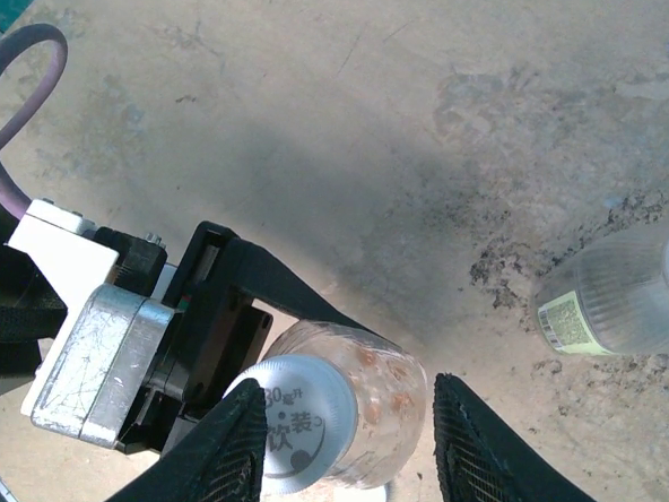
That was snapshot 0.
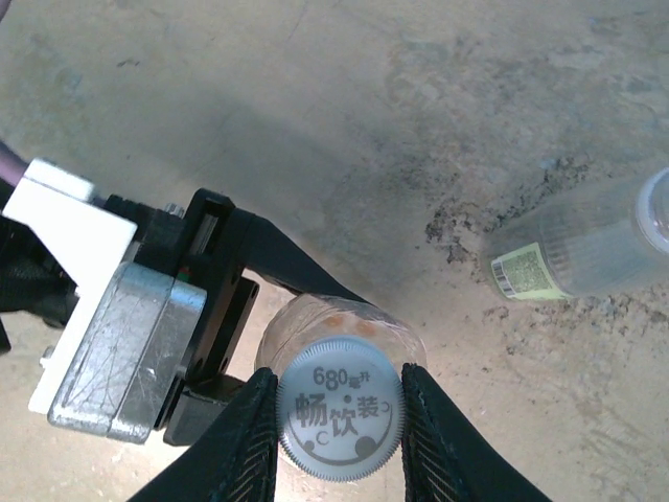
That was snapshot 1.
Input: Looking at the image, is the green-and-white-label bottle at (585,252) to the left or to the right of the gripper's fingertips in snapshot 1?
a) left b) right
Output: b)
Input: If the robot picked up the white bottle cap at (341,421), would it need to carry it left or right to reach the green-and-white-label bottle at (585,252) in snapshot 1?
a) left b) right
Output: b)
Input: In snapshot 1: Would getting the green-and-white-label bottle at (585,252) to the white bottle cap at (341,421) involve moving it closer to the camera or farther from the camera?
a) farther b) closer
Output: b)
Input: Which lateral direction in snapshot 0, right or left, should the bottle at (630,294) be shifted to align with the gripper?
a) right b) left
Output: b)
